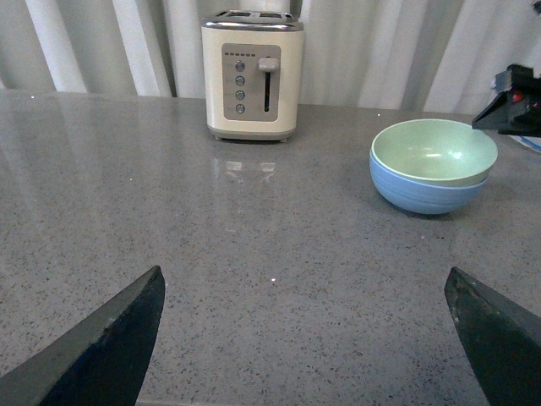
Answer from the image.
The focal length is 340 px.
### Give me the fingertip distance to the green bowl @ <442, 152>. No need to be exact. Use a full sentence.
From the fingertips, the distance to the green bowl @ <442, 152> comes to 43 centimetres.

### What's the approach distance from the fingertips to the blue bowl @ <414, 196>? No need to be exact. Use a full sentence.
The fingertips would draw level with the blue bowl @ <414, 196> after a forward move of 25 centimetres.

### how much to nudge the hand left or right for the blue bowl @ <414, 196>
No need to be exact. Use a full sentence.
To line the gripper up with the blue bowl @ <414, 196>, it needs to move 15 centimetres right.

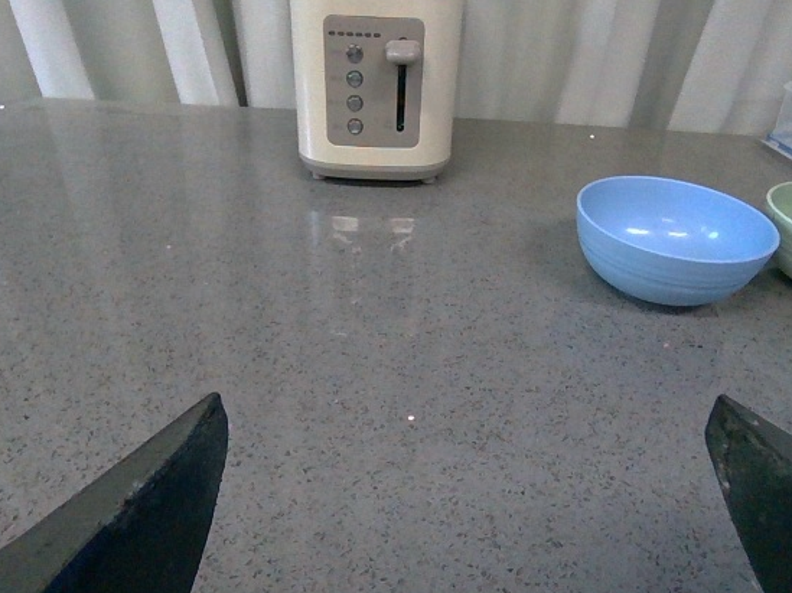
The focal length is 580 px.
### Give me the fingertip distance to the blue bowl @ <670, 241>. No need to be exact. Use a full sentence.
From the fingertips, the distance to the blue bowl comes to 42 centimetres.

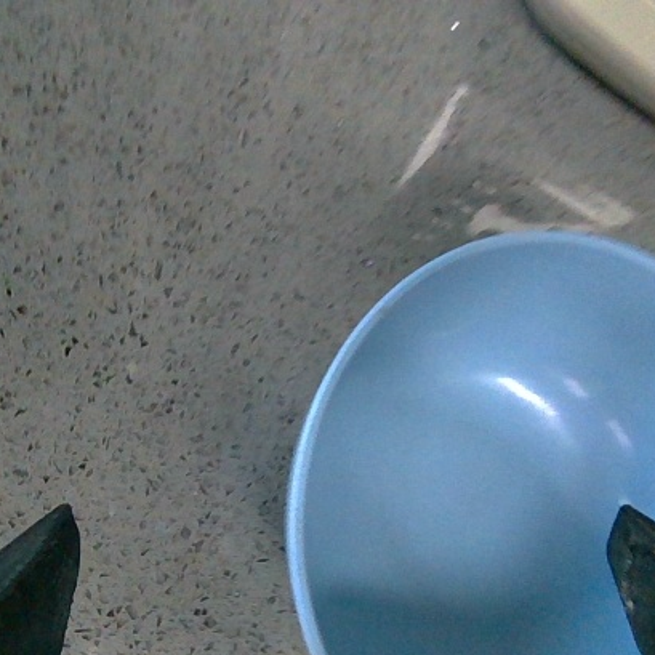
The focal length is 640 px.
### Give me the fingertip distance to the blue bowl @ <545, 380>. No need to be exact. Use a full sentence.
From the fingertips, the distance to the blue bowl comes to 13 centimetres.

